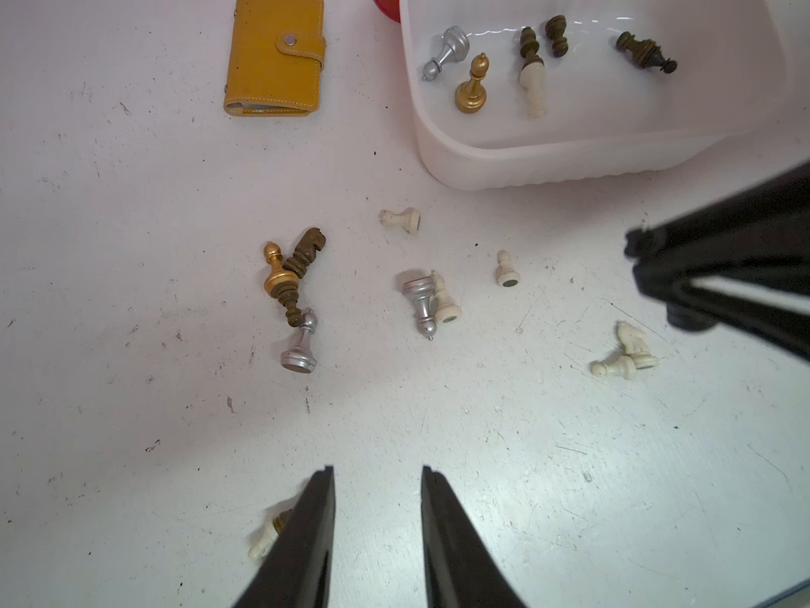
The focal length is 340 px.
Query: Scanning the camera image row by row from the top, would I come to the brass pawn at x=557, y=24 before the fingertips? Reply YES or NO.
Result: YES
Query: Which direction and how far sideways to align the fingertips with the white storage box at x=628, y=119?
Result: 0.209 meters to the right
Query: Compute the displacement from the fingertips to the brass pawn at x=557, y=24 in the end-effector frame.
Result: 0.153 meters to the right / 0.152 meters up / 0.288 meters forward
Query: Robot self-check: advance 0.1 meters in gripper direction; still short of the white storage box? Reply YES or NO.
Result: YES
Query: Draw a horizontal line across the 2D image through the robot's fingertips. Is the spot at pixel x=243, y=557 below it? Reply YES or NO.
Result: YES
